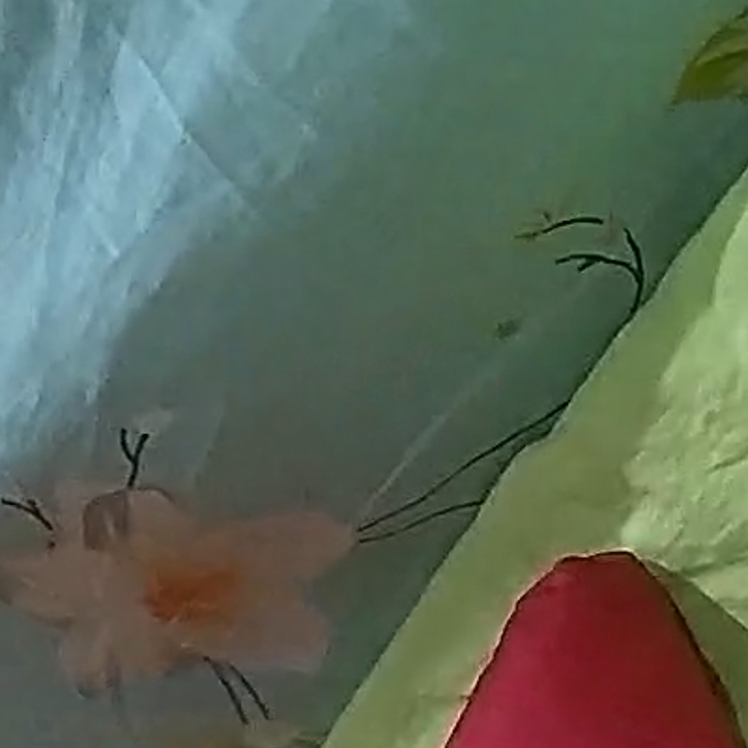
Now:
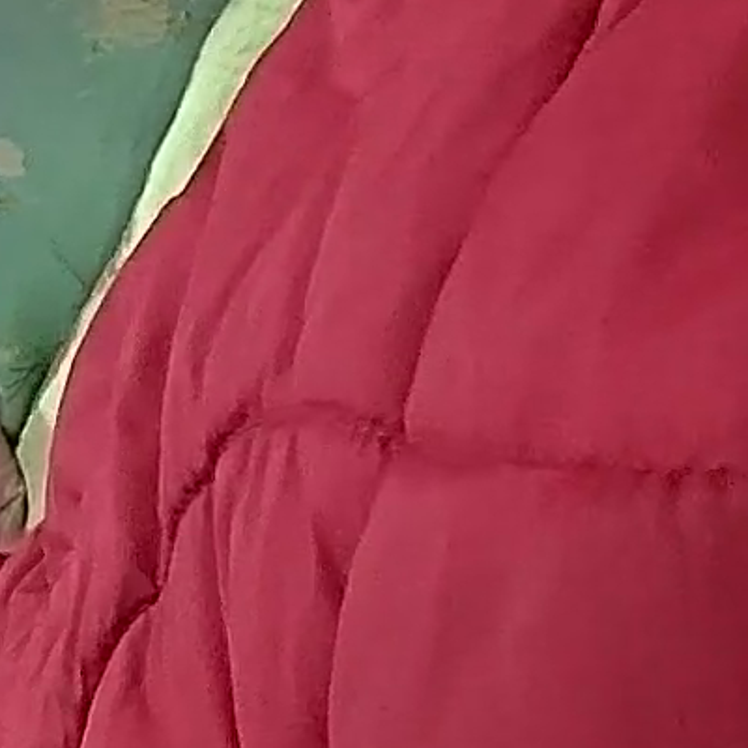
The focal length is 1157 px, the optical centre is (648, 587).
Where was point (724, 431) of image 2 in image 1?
out of view
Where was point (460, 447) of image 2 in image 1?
out of view
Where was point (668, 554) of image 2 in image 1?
out of view
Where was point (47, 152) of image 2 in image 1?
out of view
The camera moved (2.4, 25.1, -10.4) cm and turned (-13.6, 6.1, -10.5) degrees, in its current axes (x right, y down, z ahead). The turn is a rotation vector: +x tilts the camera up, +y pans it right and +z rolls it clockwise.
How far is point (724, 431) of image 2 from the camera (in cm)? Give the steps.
Match in image 1: out of view, so can't triangulate
Depth by eye ≈ 7.4 cm
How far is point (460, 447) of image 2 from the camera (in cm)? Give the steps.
Match in image 1: out of view, so can't triangulate
Depth by eye ≈ 8.8 cm
